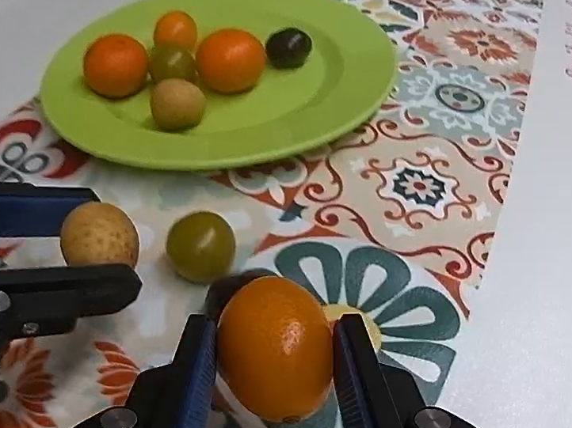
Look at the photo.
Question: To grasp the green tomato at (200,246), what opening width is needed? Answer in centimetres. Digits only.
Answer: 2.7

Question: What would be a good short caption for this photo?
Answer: Robot grippers handling small fruit

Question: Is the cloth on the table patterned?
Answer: Yes, it is

Question: So which is further, the orange at (277,346) or the green tomato at (200,246)?
Answer: green tomato

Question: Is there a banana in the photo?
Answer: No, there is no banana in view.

